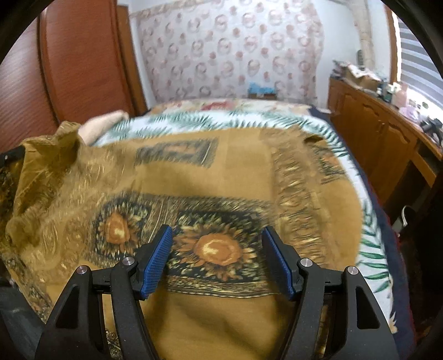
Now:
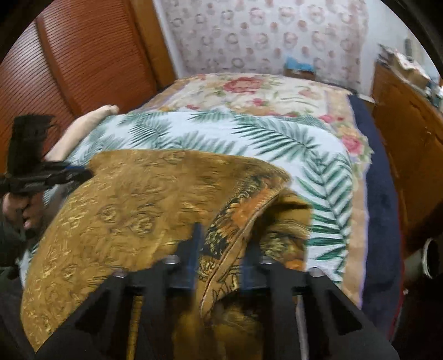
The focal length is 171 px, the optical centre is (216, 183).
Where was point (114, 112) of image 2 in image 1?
[126, 118]
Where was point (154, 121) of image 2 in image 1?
[190, 117]
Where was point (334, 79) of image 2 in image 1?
[293, 98]
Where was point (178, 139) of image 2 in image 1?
[226, 123]
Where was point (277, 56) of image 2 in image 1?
[241, 83]
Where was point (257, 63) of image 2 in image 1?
[223, 91]
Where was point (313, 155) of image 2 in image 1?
[311, 126]
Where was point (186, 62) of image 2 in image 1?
[156, 91]
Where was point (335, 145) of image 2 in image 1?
[320, 121]
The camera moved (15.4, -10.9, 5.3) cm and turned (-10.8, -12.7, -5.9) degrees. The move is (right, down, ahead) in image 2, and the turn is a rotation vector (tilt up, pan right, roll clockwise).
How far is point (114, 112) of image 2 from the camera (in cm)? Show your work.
In image 1: (126, 118)
Lens distortion: too large to triangulate
Estimated depth ≈ 42.1 cm
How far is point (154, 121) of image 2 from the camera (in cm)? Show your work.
In image 1: (190, 117)
Lens distortion: too large to triangulate
Estimated depth ≈ 28.6 cm
